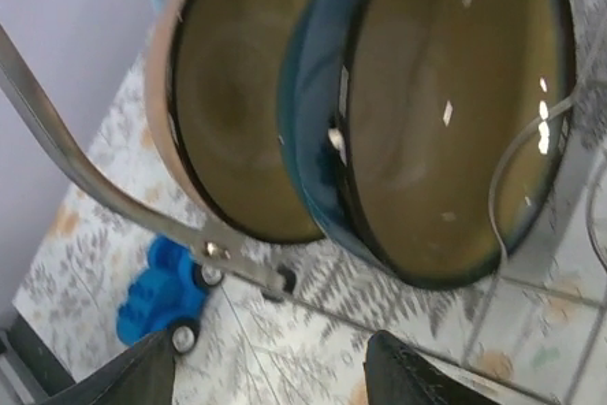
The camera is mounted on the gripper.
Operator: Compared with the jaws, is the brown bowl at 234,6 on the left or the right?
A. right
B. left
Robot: B
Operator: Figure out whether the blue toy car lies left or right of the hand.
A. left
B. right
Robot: A
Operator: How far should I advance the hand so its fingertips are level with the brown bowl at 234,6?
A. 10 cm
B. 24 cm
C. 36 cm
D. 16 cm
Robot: D
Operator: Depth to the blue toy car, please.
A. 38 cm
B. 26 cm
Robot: A
